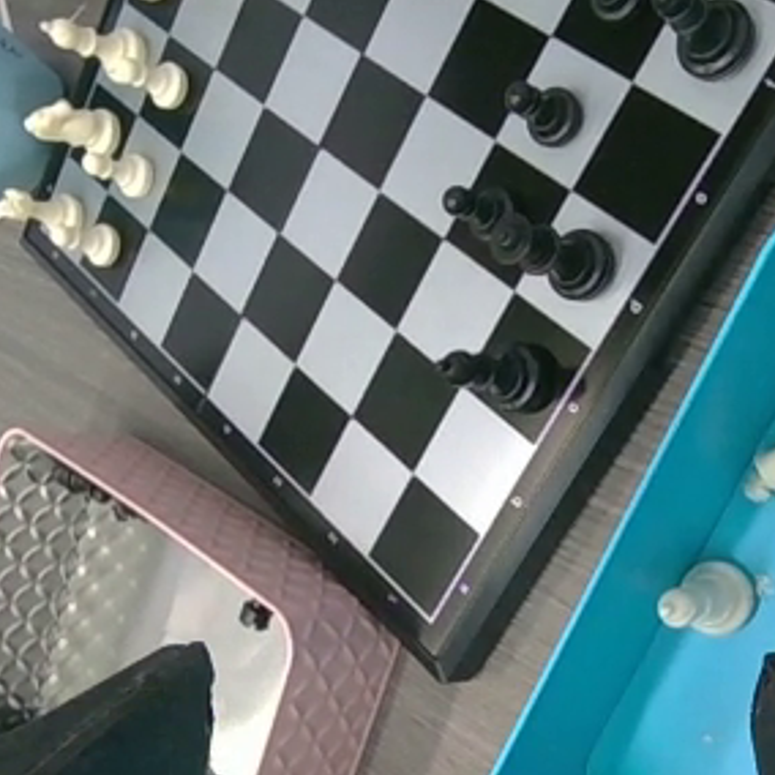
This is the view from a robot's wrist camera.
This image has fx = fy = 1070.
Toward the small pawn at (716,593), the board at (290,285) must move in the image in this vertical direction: down.
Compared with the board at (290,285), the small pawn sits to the right in the photo.
